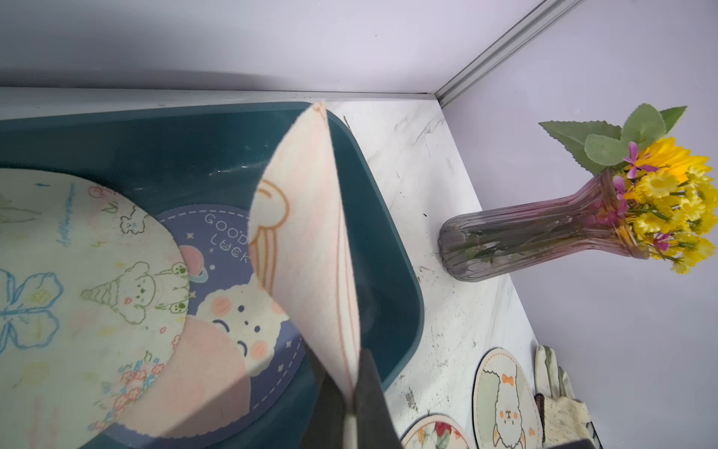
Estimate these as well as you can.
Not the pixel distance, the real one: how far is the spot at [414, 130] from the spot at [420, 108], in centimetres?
Straight line: 6.2 centimetres.
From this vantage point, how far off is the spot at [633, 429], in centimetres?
The spot at [633, 429] sits about 47.8 centimetres away.
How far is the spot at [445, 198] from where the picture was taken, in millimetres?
The camera is 457 millimetres from the spot at [445, 198].
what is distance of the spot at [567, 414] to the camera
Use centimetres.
45.2 centimetres or so.
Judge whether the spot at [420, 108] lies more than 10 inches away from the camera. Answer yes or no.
Yes.
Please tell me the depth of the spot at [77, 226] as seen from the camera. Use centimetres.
Roughly 17.2 centimetres from the viewpoint.
